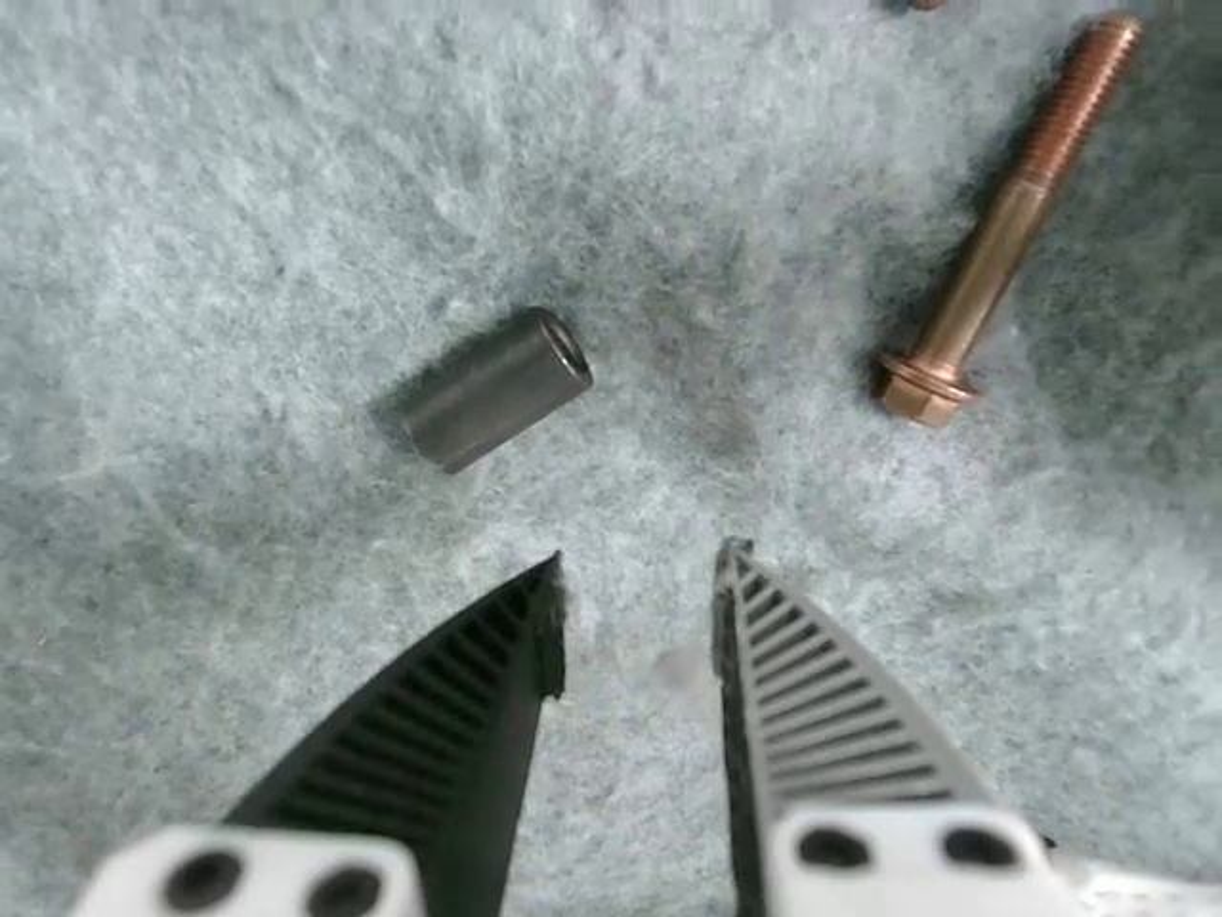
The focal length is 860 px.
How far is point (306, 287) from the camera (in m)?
0.17
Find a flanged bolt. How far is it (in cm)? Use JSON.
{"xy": [1003, 237], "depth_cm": 15.5}
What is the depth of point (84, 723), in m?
0.22
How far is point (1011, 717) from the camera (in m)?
0.22
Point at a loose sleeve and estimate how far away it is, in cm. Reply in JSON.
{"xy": [499, 388], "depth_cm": 16.5}
